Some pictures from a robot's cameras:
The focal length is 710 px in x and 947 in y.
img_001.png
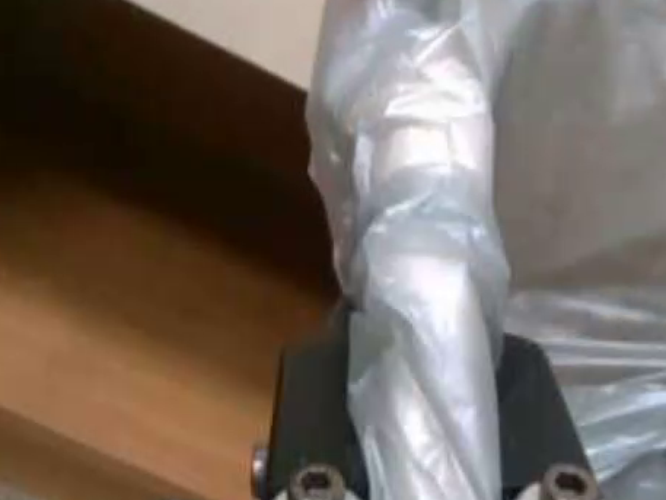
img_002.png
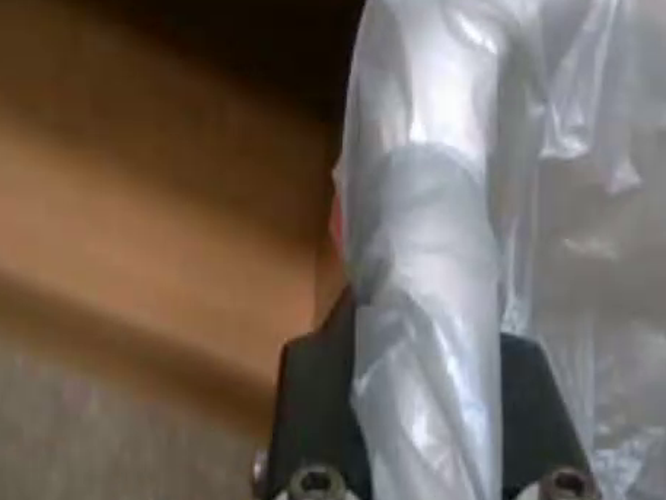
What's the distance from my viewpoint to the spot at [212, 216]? It's roughly 44.7 centimetres from the lens.
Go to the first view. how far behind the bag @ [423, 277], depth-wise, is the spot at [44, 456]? It's 31.6 centimetres deeper.
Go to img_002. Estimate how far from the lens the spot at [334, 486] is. I'd say 9.7 centimetres.
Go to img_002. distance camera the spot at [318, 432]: Close to 11.0 centimetres.
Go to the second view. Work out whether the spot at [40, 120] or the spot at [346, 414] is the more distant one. Looks like the spot at [40, 120].
